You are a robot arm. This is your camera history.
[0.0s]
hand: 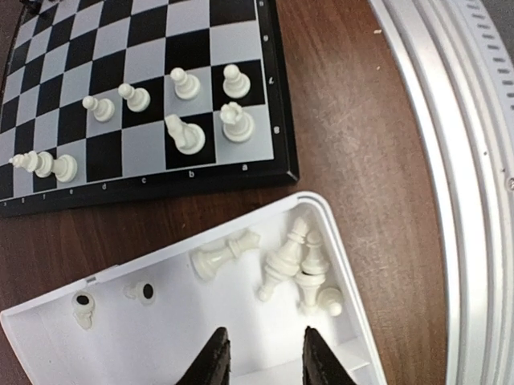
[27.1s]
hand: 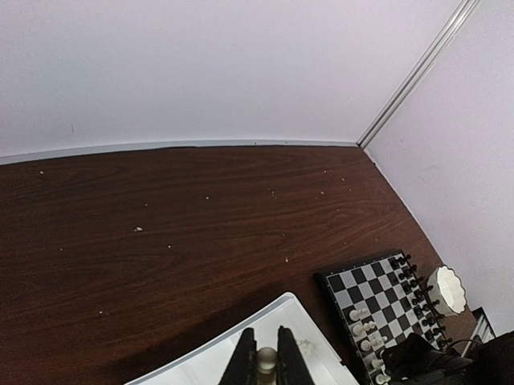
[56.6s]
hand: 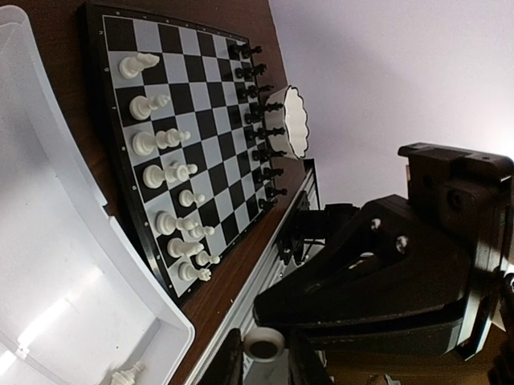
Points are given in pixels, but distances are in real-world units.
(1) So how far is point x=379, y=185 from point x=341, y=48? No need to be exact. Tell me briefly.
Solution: Estimated: 364 mm.
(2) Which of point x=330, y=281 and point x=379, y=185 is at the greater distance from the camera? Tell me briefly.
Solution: Point x=379, y=185, by depth.
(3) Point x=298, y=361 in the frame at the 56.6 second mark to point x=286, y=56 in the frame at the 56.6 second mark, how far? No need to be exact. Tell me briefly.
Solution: About 653 mm.
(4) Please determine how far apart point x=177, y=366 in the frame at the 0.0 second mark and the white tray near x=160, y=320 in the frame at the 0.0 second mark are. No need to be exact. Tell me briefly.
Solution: ~38 mm
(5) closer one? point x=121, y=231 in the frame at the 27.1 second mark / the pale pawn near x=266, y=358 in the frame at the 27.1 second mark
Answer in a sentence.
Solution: It looks like the pale pawn near x=266, y=358 in the frame at the 27.1 second mark is nearer.
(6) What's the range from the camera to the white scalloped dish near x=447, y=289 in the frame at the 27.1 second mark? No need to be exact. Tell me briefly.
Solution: Estimated at 569 mm.
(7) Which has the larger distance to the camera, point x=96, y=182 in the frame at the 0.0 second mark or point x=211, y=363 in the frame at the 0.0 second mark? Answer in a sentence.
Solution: Point x=96, y=182 in the frame at the 0.0 second mark is farther.
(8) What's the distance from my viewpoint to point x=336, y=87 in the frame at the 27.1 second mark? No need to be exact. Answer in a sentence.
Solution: I'd estimate 644 mm.
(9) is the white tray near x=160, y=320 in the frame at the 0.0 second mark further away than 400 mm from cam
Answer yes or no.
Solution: No.
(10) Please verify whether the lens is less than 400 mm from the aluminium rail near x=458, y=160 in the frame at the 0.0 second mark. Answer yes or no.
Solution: Yes.
